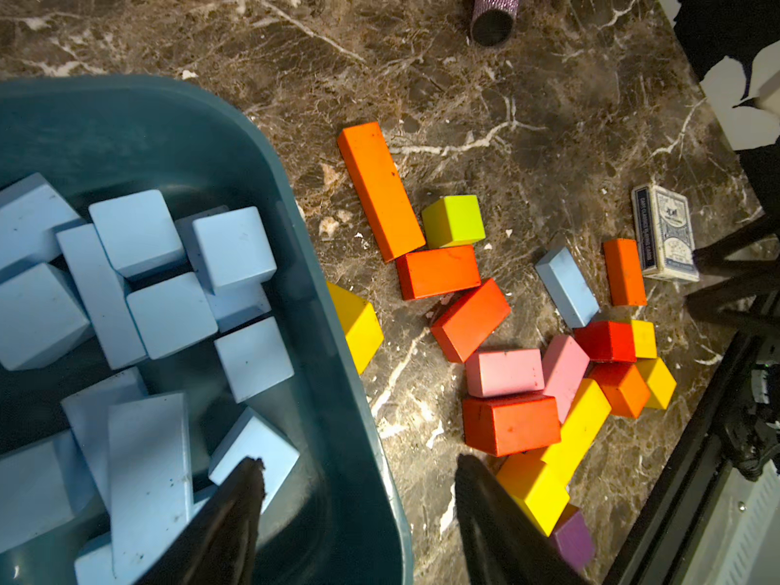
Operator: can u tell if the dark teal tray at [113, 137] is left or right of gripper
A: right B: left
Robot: B: left
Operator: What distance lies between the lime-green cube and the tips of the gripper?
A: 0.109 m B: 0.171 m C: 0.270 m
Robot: B: 0.171 m
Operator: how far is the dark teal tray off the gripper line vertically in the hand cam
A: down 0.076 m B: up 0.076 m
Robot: B: up 0.076 m
